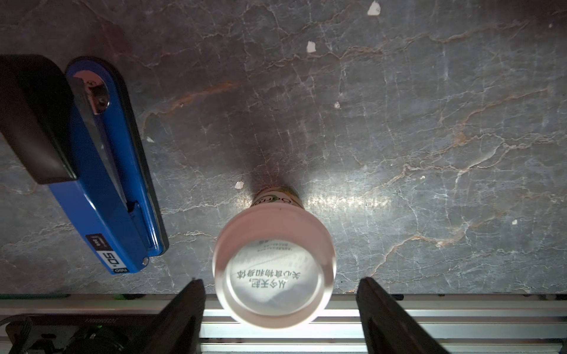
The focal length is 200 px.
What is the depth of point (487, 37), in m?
0.143
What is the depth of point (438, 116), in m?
0.158
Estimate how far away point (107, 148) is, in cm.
15.1
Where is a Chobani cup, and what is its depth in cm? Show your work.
Pixel: (274, 260)
Edges: (229, 311), (320, 222)
Size in the image = √((320 − 229)² + (311 − 222)²) = 127 px
Real size ≈ 6.8 cm
Depth = focal length × real size ÷ size in the image = 200 × 6.8 ÷ 127 = 10.7 cm
